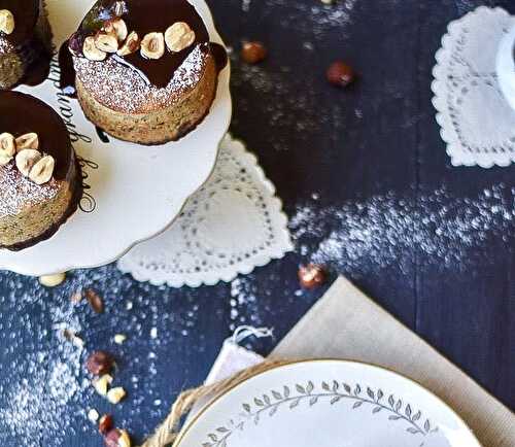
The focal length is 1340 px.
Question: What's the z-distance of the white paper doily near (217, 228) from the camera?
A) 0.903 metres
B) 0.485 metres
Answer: A)

